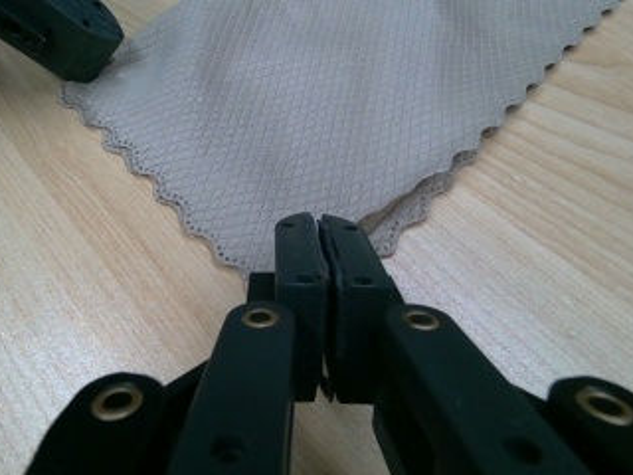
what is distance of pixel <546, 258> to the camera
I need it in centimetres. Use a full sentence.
In this image, the depth of pixel <546, 258> is roughly 12.0 cm.
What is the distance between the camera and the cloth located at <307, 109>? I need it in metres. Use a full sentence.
The cloth located at <307, 109> has a depth from the camera of 0.142 m.
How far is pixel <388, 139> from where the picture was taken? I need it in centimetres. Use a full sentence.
Measured from the camera, pixel <388, 139> is 13.8 cm away.
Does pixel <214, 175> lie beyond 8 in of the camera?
no
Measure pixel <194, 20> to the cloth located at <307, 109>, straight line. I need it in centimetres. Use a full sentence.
Pixel <194, 20> and the cloth located at <307, 109> are 6.0 cm apart.
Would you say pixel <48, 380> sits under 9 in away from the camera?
yes
